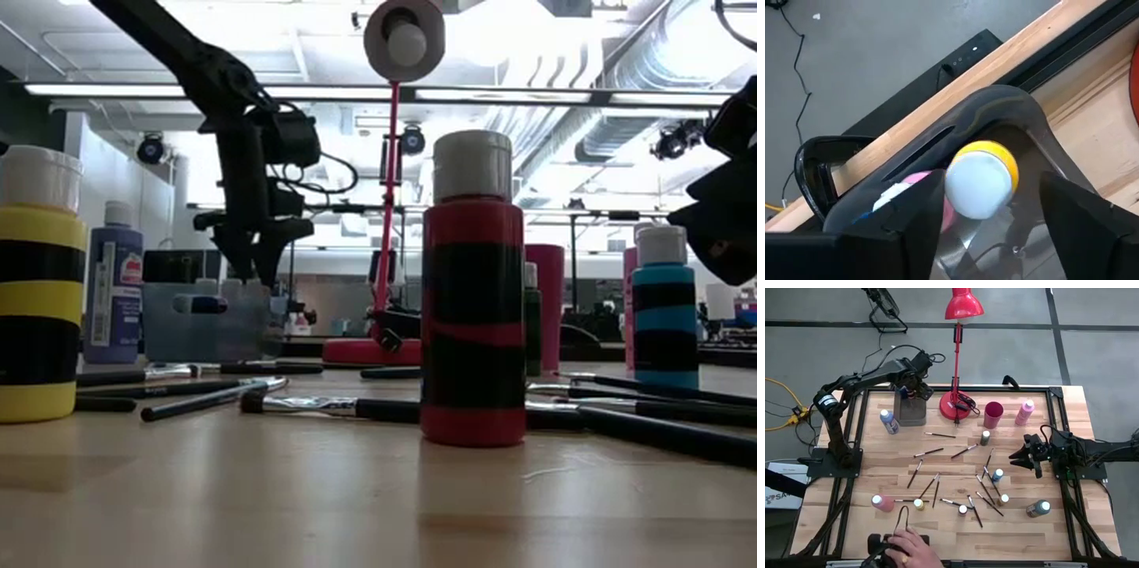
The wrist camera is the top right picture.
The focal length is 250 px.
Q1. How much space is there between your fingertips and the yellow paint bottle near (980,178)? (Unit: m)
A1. 0.018m

